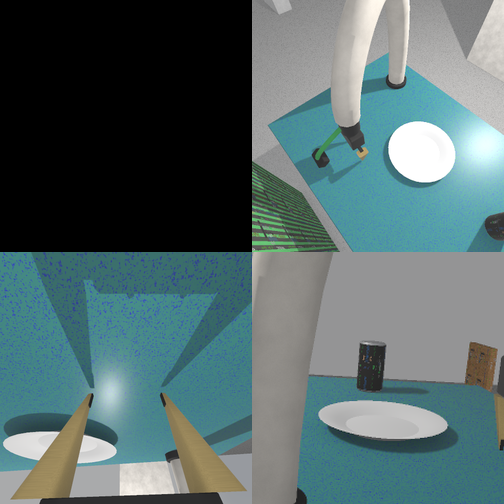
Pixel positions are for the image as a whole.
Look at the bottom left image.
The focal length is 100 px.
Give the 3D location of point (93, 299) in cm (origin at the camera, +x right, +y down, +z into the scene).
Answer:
(-2.3, -5.6, 7.4)

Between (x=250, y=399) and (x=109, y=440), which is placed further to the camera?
(x=109, y=440)

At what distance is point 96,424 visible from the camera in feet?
0.645

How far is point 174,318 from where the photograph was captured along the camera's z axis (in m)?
0.084

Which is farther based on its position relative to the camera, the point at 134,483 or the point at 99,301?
the point at 134,483

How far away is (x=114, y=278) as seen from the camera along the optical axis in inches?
2.65

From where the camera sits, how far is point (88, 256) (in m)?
0.061

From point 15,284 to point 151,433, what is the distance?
0.917 feet

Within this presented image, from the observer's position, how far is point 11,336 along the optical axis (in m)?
0.088

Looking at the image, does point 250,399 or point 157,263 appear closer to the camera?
point 157,263

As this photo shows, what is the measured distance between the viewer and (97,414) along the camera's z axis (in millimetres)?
175

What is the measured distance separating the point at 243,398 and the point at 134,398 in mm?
167

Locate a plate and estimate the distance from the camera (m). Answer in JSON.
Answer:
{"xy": [42, 442], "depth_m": 0.236}

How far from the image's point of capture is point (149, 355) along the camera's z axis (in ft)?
0.344

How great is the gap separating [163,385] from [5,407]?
230 mm

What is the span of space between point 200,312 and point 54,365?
0.464ft

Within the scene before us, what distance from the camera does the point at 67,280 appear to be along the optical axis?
6.7 cm

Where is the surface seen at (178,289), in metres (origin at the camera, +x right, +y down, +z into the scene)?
(0.037, -0.062, 0.072)
